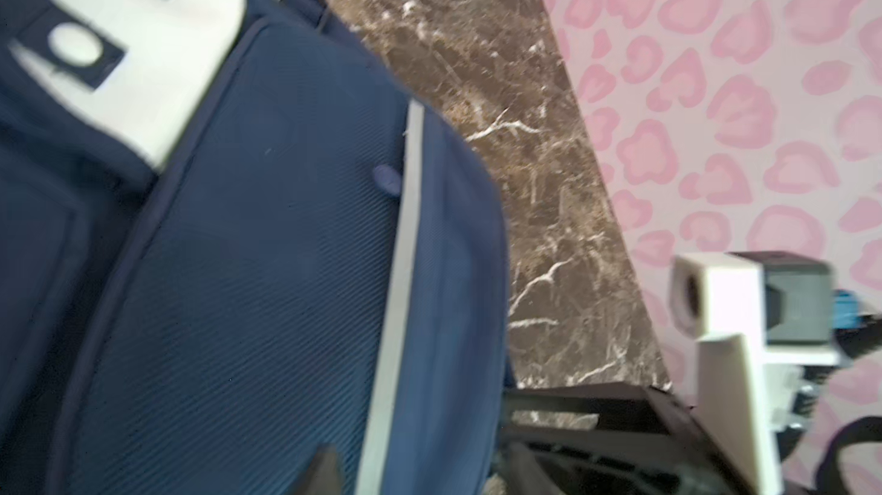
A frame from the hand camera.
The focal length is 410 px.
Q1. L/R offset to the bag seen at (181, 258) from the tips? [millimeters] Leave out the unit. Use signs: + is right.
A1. -83

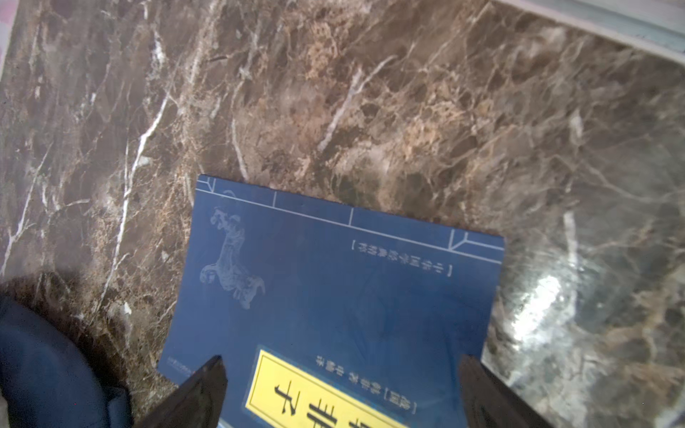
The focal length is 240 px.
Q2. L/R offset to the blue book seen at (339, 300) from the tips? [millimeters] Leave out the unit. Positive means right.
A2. 1

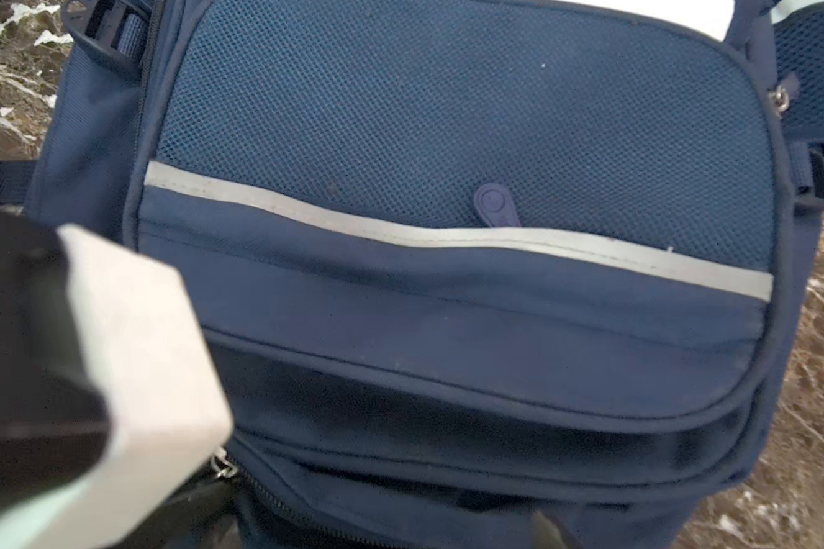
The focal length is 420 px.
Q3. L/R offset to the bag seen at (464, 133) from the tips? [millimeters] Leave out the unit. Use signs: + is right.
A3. 33

